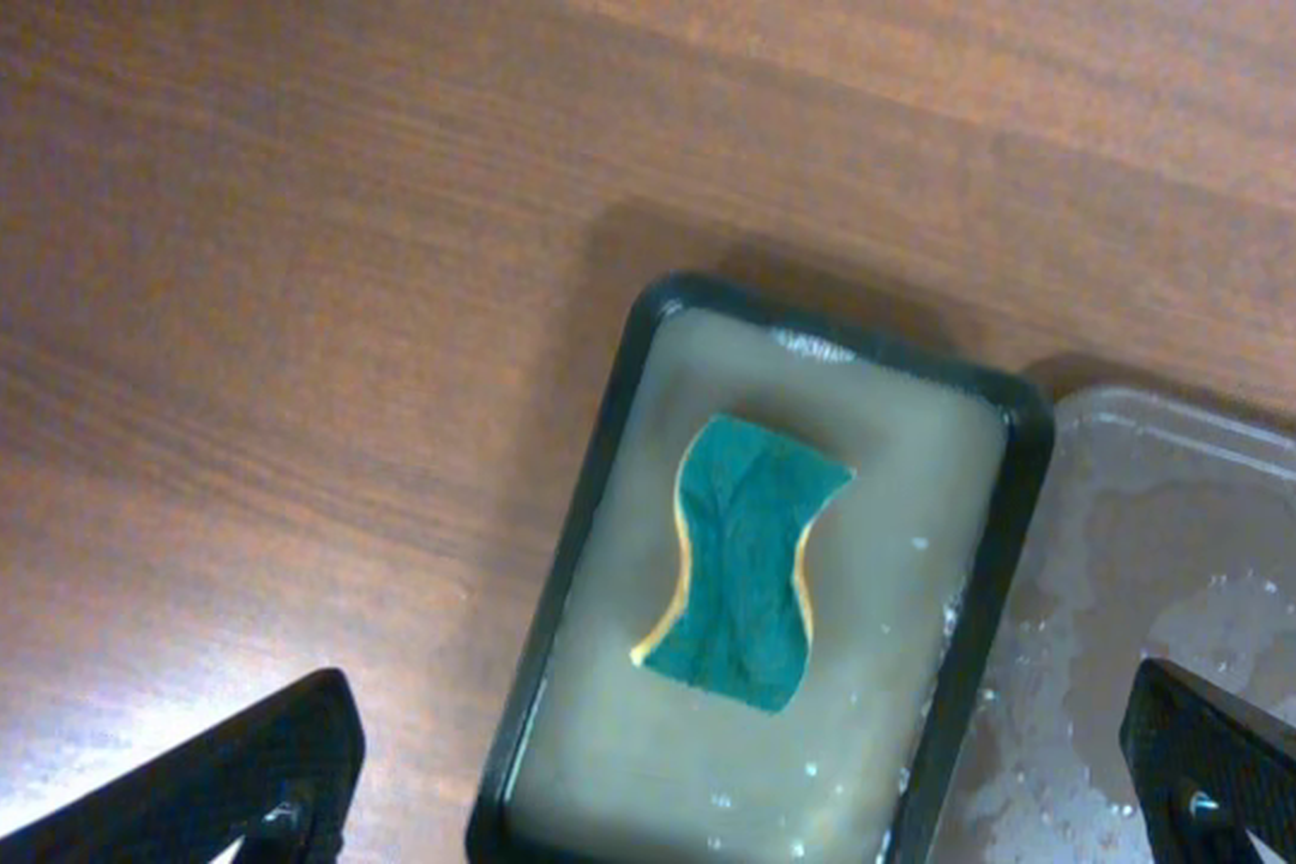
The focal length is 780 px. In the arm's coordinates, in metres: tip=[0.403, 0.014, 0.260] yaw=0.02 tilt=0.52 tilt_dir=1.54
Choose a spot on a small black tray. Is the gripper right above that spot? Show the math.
Small black tray: at (579, 519)
Spot straight below the gripper: (728, 549)
Offset right in the picture ≈ -0.068 m
Offset up in the picture ≈ 0.010 m
Picture right, in the arm's axes = (cos(yaw), sin(yaw)) = (cos(0.02), sin(0.02)) = (1.000, 0.020)
Picture up, in the arm's axes = (-sin(yaw), cos(yaw)) = (-0.020, 1.000)
Move = offset right * picture right + offset up * picture up = -0.068 * (1.000, 0.020) + 0.010 * (-0.020, 1.000) = (-0.068, 0.009) m
New position = tip + move = (0.403, 0.014) + (-0.068, 0.009) = (0.335, 0.023) m
Length of the move = sqrt((-0.068)^2 + 0.009^2) = 0.069 m
Lined up (within 0.02 m)? 0.069 >= 0.02, so no
